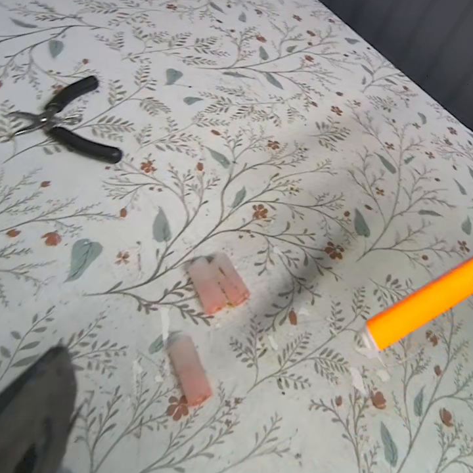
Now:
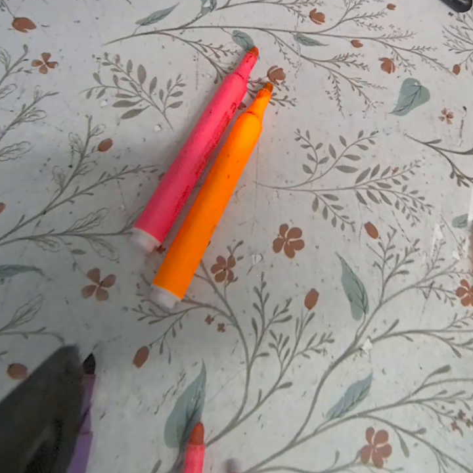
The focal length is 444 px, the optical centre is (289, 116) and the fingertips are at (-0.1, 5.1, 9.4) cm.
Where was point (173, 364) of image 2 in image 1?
out of view
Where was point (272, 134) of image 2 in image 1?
out of view
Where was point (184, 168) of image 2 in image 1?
out of view
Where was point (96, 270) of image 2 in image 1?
out of view
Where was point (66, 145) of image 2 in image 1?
out of view
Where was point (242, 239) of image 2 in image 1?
out of view
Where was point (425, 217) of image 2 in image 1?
[121, 361]
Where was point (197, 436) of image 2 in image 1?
out of view
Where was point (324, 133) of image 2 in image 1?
out of view
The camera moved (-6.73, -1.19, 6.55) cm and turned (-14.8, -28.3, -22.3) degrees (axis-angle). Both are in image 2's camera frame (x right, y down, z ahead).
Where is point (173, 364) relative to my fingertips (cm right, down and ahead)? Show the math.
Same point in image 1: out of view, so can't triangulate
Estimated depth ≈ 20.0 cm
Right of the camera ≈ -5.3 cm
Down from the camera ≈ 10.5 cm
From the fingertips = (right, down, depth) − fingertips = (-5.3, 10.5, 20.0) − (-0.1, 5.1, 9.4) = (-5.2, 5.4, 10.6) cm
Would closing now pinch that exact spot? no
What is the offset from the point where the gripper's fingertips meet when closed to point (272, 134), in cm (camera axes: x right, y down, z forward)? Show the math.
Same point in image 1: out of view, so can't triangulate
Estimated depth ≈ 25.6 cm
Right of the camera = (x − centre x) × depth ÷ focal length = (272 − 289) × 25.6 ÷ 444 = -1.0 cm
Down from the camera = (y − centre y) × depth ÷ focal length = (134 − 116) × 25.6 ÷ 444 = 1.0 cm
From the fingertips = (right, down, depth) − fingertips = (-1.0, 1.0, 25.6) − (-0.1, 5.1, 9.4) = (-0.9, -4.1, 16.2) cm
Would closing now pinch that exact spot? no
